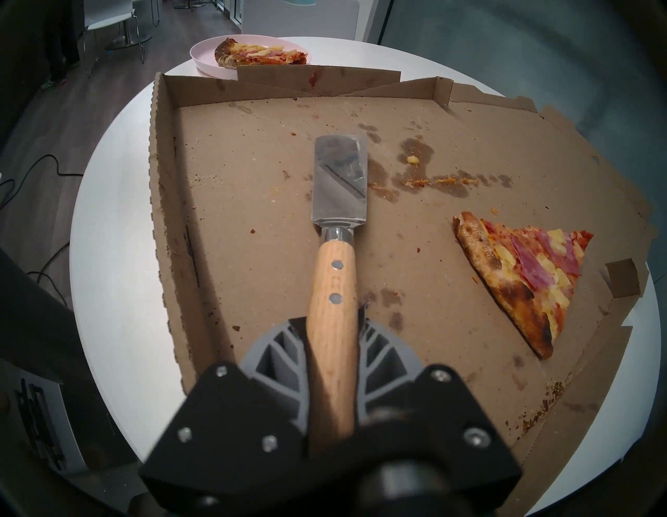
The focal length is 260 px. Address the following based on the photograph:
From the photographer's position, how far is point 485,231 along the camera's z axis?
0.213 m

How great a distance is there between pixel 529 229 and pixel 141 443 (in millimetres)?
361

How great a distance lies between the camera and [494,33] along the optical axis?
0.625 meters

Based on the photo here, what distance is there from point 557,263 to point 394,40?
3.981ft

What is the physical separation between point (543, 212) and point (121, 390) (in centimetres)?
44.1

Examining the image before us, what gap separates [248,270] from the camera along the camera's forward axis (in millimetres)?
168

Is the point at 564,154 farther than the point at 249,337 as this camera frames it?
Yes

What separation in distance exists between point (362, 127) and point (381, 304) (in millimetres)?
229

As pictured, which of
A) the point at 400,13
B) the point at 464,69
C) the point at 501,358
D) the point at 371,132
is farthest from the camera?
the point at 400,13

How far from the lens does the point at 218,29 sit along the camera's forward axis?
2.598m

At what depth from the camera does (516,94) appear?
65.3cm

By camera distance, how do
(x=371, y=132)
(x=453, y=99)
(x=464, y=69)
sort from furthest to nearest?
(x=464, y=69) > (x=453, y=99) > (x=371, y=132)

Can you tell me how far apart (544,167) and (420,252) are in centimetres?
35.5

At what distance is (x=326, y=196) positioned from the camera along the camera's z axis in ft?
0.596

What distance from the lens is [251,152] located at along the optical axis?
0.236 metres

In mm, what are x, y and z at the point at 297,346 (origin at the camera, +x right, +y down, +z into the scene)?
(-12, 33, 89)

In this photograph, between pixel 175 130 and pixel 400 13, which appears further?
pixel 400 13

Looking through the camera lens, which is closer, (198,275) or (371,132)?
(198,275)

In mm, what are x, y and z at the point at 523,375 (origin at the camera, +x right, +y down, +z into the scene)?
(141, 88, 161)

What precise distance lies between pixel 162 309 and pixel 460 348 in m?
0.195

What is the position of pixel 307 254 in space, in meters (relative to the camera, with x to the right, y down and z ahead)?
(-0.016, 0.001, 0.185)

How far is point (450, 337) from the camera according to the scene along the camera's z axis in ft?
0.553

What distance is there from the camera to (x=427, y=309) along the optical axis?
6.97 inches
